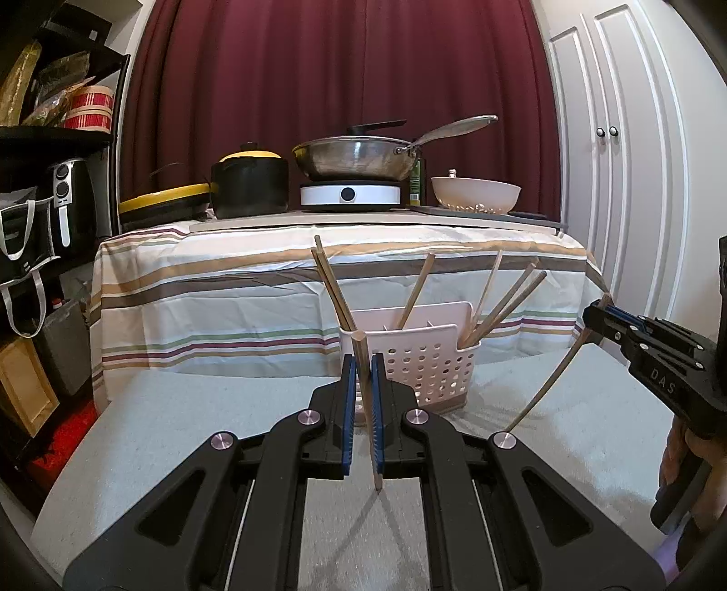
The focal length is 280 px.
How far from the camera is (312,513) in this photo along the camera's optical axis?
0.726ft

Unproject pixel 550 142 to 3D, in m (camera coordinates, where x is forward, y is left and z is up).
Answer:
(0.782, -0.713, 0.580)

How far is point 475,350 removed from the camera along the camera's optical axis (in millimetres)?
355

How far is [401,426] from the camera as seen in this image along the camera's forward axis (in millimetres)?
79

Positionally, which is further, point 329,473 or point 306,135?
point 306,135

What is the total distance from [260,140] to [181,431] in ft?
3.22

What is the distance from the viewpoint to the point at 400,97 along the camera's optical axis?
0.86m

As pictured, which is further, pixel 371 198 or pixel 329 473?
pixel 371 198

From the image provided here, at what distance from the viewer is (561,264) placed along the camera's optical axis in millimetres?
526

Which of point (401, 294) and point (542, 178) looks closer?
point (401, 294)

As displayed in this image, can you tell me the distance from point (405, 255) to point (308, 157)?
332 millimetres

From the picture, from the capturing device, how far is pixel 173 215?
58.1 cm

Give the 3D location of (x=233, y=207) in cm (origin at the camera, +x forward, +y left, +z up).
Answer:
(62.0, 32.4, 21.3)

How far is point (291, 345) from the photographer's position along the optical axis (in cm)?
54.7

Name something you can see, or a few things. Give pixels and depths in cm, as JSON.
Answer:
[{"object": "white perforated utensil basket", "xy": [427, 364], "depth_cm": 33.5}]

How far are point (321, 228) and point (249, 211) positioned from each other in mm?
228

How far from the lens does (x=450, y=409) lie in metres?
0.38

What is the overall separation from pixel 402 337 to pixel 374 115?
2.954 ft
